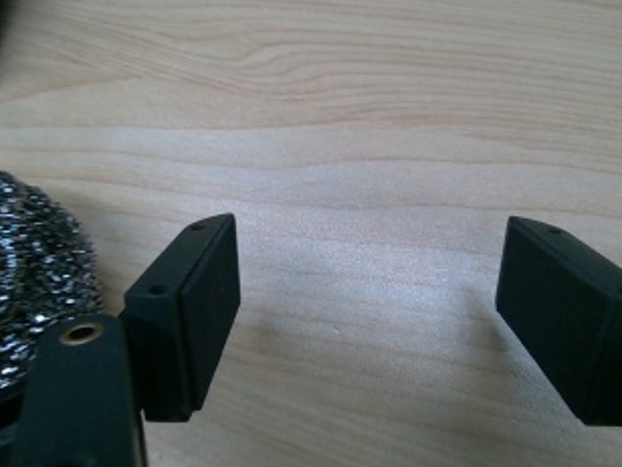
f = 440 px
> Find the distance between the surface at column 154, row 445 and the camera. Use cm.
The surface at column 154, row 445 lies at roughly 11cm from the camera.
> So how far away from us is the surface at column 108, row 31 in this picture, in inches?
The depth of the surface at column 108, row 31 is 7in.
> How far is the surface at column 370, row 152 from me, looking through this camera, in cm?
Measured from the camera, the surface at column 370, row 152 is 14cm away.
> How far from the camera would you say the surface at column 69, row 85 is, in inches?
The estimated depth of the surface at column 69, row 85 from the camera is 6in.
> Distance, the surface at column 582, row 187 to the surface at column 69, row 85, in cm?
A string stretched from the surface at column 582, row 187 to the surface at column 69, row 85 would measure 18cm.
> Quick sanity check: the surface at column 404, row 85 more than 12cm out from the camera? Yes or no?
yes
